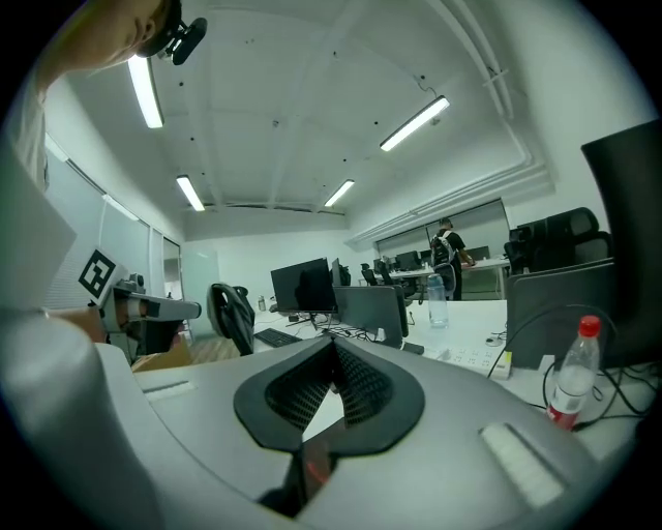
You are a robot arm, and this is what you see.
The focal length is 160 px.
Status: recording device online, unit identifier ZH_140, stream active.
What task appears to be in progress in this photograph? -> A person wearing a head-mounted device appears to be using gripper equipment at an office desk, although the specific task is unclear.
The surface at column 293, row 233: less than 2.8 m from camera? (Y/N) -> N
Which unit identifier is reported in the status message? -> The identifier is ZH_140.
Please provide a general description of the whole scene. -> The photograph shows a bright office with white walls, ceiling lights and white desks bearing monitors, cables and plastic bottles. A person wearing a head-mounted device is partly visible at the upper left, and another person stands near a desk in the background. Dark gripper fingers appear in the lower centre of the view.
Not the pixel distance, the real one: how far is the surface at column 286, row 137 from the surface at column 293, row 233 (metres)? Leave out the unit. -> 2.74
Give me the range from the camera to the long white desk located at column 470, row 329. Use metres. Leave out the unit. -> 0.50
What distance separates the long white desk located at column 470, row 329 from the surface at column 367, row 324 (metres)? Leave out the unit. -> 0.48
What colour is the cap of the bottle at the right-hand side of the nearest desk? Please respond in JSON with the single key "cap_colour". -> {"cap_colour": "red"}
